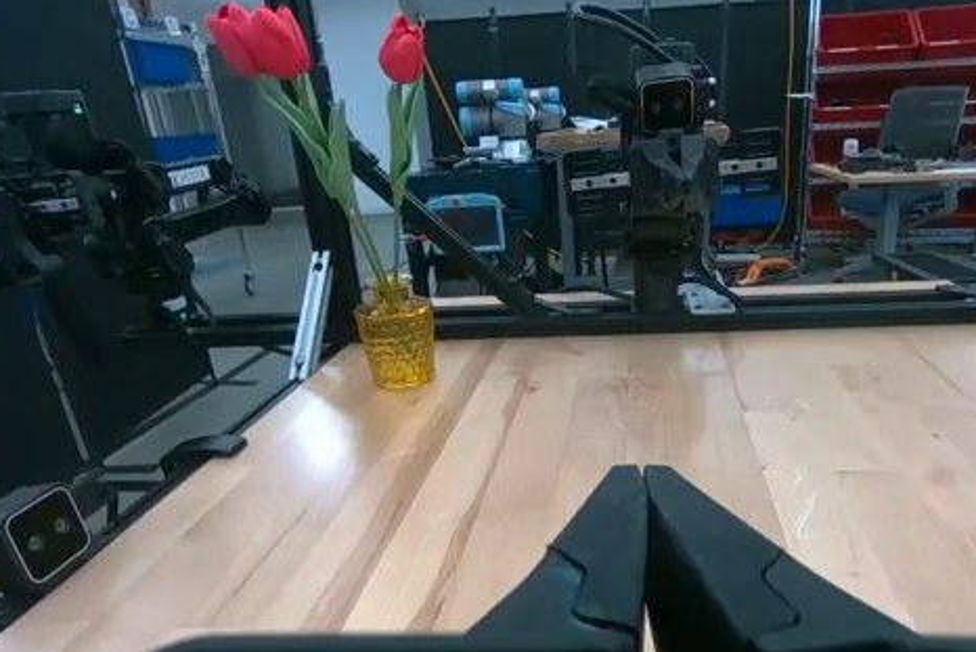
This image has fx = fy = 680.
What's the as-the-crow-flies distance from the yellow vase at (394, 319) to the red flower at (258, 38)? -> approx. 252 millimetres
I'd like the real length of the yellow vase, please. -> approx. 99 millimetres
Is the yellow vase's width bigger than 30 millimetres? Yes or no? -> yes
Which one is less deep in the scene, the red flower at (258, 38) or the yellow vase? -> the red flower
